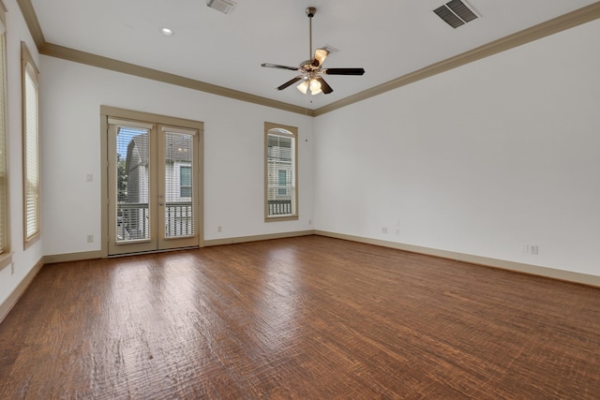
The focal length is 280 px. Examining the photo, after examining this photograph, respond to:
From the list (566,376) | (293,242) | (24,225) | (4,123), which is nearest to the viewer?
(566,376)

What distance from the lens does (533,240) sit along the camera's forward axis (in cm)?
375

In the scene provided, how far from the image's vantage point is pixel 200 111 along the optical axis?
221 inches

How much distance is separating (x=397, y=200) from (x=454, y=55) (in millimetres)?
2584

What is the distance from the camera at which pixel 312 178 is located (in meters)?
7.46

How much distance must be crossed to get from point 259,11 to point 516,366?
4.19 metres

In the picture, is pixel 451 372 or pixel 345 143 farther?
pixel 345 143

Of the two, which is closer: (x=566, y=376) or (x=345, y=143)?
(x=566, y=376)

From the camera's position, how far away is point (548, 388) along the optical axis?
5.08ft

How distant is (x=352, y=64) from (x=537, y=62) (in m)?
2.55

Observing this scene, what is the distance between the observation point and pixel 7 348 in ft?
6.42

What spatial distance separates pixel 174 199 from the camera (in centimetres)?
536

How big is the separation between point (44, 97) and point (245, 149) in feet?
11.0

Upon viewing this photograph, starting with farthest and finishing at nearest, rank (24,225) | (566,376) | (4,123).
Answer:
(24,225), (4,123), (566,376)

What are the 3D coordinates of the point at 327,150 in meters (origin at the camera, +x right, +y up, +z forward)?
(0.70, 1.27, 7.03)

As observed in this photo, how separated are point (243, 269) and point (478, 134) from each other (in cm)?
415

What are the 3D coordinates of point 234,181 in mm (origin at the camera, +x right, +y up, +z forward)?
(-1440, 414, 6098)

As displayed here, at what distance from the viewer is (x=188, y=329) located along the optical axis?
2.24m

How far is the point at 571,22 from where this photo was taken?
11.2 feet

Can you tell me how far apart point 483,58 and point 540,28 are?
700 mm

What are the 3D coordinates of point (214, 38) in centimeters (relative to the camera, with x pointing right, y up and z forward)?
(-124, 233, 398)

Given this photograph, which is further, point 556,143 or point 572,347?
point 556,143

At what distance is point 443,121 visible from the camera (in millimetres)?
4707
